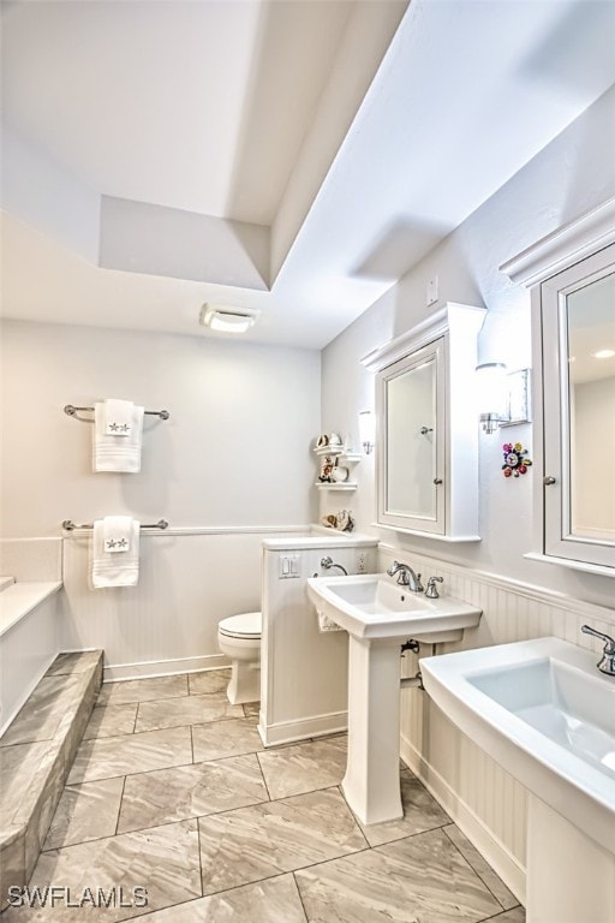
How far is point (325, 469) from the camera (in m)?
2.997
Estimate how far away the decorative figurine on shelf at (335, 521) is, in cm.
280.3
